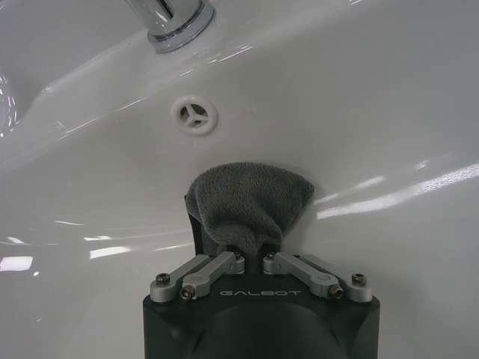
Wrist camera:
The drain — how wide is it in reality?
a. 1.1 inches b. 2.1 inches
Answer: a.
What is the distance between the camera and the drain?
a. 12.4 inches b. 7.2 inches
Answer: b.
